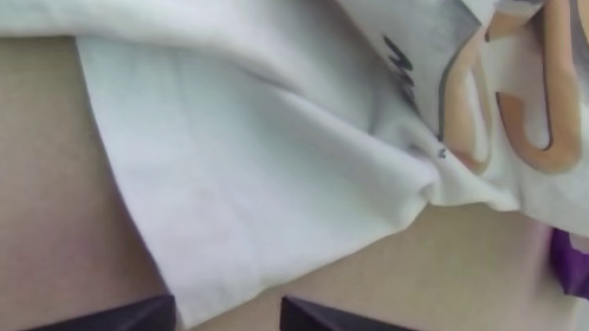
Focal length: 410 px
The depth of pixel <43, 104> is 99 millimetres.
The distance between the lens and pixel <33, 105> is 98 millimetres.
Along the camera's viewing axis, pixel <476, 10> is 106 millimetres out.
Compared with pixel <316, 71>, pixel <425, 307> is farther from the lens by 81 millimetres.
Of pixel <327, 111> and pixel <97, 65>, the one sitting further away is pixel <327, 111>.
